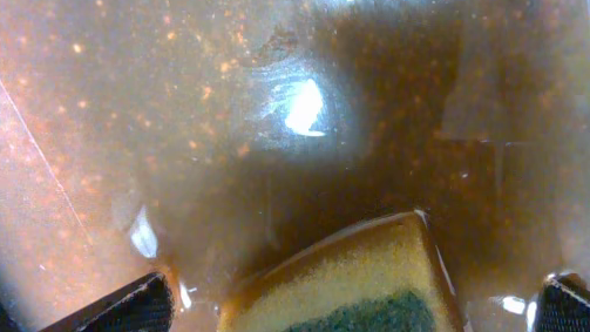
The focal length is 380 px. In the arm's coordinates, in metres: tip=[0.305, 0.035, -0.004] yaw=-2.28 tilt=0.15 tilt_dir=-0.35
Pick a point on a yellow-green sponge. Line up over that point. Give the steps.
Yellow-green sponge: at (331, 290)
Going straight down, the gripper lands at: (351, 294)
Gap right in the picture ≈ -0.004 m
Gap up in the picture ≈ 0.009 m
Picture right, in the arm's axes = (cos(yaw), sin(yaw)) = (cos(-2.28), sin(-2.28)) = (-0.651, -0.759)
Picture up, in the arm's axes = (-sin(yaw), cos(yaw)) = (0.759, -0.651)
Move = gap right × picture right + gap up × picture up = -0.004 × (-0.651, -0.759) + 0.009 × (0.759, -0.651) = (0.009, -0.003) m
New position = tip + move = (0.305, 0.035) + (0.009, -0.003) = (0.314, 0.032) m
Distance to move = √(0.009² + (-0.003)²) = 0.009 m
Lined up to begin with (within 0.02 m)? 0.009 < 0.02, so yes
